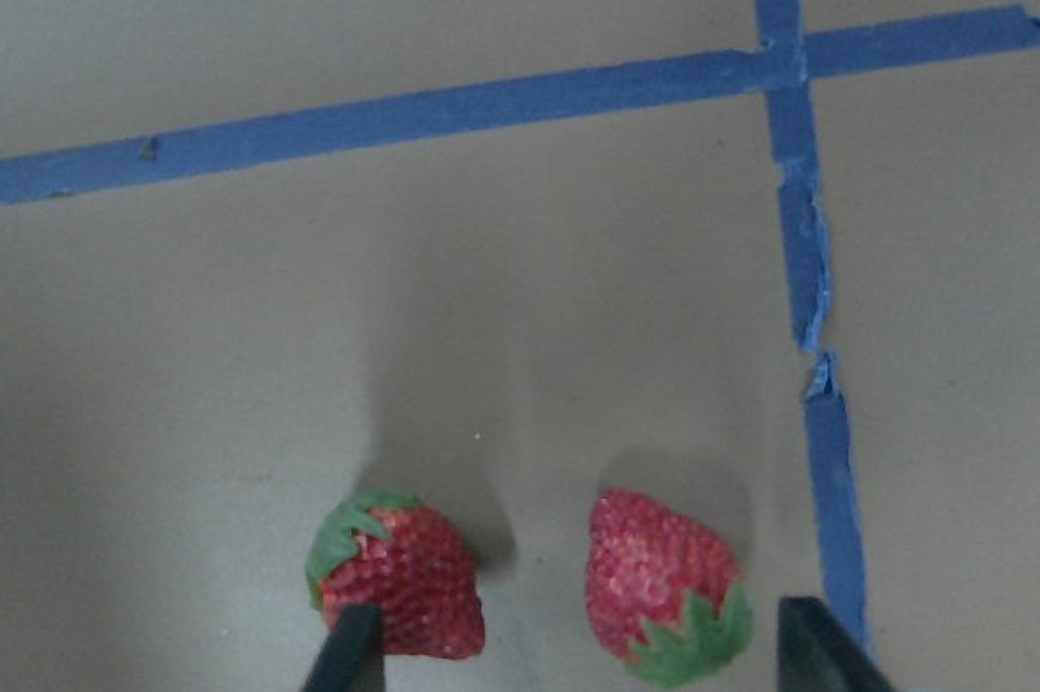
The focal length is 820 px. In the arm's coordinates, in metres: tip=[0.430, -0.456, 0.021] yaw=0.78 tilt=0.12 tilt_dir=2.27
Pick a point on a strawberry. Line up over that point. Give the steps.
Strawberry: at (385, 552)
Going straight down, the gripper lands at: (570, 599)
Gap right in the image ≈ -0.037 m
Gap up in the image ≈ 0.018 m
Image right, in the arm's axes = (cos(yaw), sin(yaw)) = (cos(0.78), sin(0.78)) = (0.711, 0.703)
Image up, in the arm's axes = (-sin(yaw), cos(yaw)) = (-0.703, 0.711)
Move = gap right × image right + gap up × image up = -0.037 × (0.711, 0.703) + 0.018 × (-0.703, 0.711) = (-0.039, -0.013) m
Goal = tip + move = (0.430, -0.456) + (-0.039, -0.013) = (0.391, -0.469) m
Distance to move = √((-0.039)² + (-0.013)²) = 0.041 m
Lined up before the move (within 0.02 m)? 0.041 ≥ 0.02, so no
